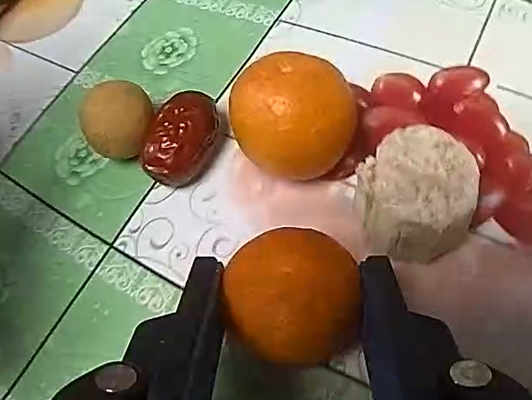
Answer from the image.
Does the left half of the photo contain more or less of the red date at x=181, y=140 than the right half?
more
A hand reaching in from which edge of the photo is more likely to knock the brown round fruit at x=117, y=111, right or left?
left
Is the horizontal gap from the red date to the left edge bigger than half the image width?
no
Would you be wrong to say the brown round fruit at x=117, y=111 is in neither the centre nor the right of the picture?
no
